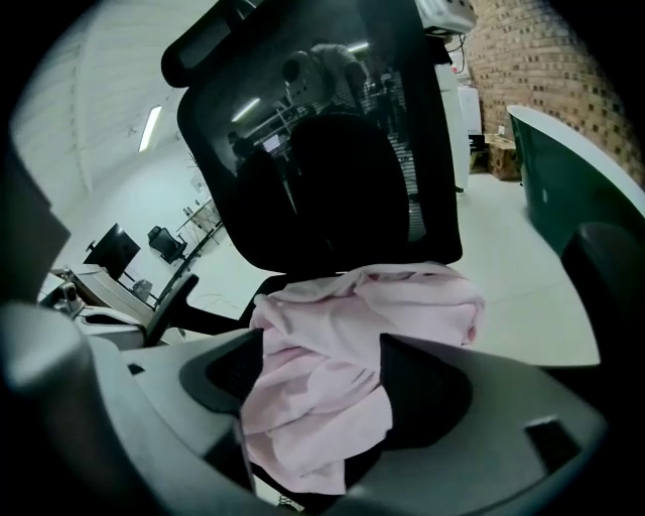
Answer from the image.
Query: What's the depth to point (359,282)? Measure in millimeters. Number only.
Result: 240
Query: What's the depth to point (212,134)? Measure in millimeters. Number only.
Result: 222
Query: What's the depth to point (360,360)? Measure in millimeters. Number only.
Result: 172
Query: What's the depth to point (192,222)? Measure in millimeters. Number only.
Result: 3066
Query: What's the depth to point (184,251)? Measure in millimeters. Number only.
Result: 2834
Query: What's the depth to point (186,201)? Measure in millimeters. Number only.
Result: 2949
